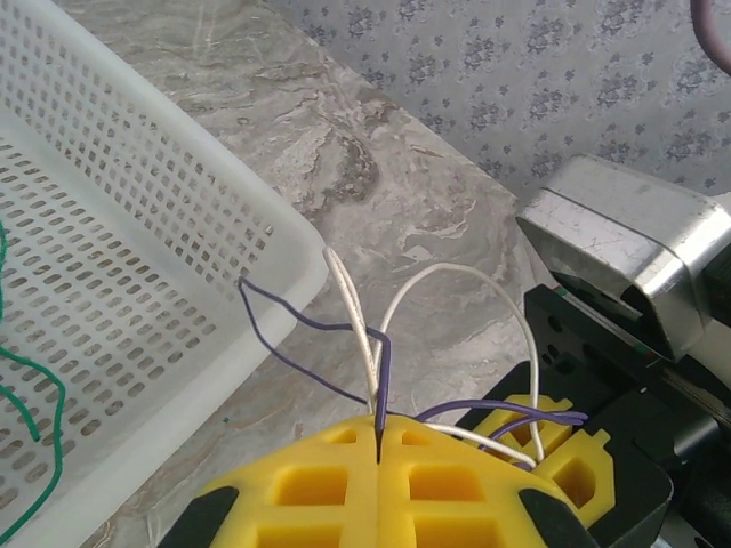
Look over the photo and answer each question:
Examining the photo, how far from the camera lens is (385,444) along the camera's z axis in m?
0.077

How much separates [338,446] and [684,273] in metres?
0.073

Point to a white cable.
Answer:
(356,325)

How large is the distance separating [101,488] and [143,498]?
0.108m

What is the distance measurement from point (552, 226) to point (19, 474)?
0.289 m

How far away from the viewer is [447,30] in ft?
2.019

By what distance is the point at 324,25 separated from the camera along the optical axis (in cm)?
68.9

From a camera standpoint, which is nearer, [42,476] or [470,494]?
[470,494]

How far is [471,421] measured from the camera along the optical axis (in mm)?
147

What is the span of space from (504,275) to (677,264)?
44.5cm

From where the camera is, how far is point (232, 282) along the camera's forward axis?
1.059 ft

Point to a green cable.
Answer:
(21, 404)

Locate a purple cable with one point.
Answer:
[384,377]

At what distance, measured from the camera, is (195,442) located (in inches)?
11.25

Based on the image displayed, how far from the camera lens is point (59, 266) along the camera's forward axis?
0.303 meters

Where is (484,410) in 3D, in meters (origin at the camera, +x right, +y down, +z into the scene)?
(0.037, 0.044, 0.146)

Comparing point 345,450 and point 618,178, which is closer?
point 345,450

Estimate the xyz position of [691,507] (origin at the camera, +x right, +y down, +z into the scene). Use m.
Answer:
(0.096, 0.070, 0.133)

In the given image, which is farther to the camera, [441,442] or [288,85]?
[288,85]

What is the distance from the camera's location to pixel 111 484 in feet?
0.556
